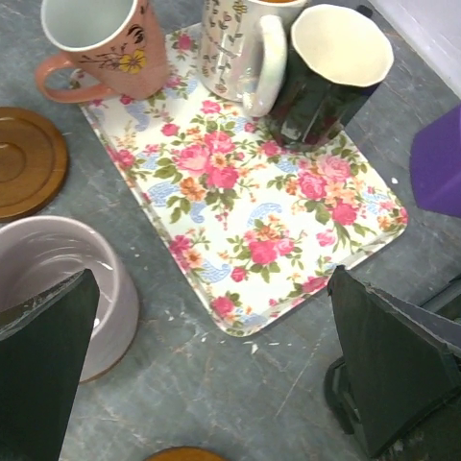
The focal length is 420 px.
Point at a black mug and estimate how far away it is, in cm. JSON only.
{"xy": [340, 48], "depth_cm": 34.0}
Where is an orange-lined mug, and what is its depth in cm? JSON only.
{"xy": [131, 48], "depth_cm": 31.5}
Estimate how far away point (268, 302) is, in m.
0.353
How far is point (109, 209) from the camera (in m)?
0.365
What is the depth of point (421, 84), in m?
0.477
